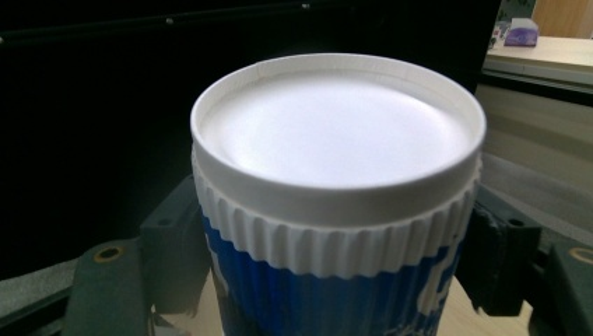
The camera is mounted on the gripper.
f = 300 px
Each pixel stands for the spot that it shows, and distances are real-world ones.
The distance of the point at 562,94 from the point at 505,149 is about 26.6 inches.
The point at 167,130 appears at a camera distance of 41.4 inches.
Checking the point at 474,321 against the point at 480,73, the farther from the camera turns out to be the point at 480,73.
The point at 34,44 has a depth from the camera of 31.3 inches.
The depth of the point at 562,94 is 39.9 inches.
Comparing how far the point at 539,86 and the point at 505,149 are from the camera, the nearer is the point at 539,86.
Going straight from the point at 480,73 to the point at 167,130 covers 48.7 inches.
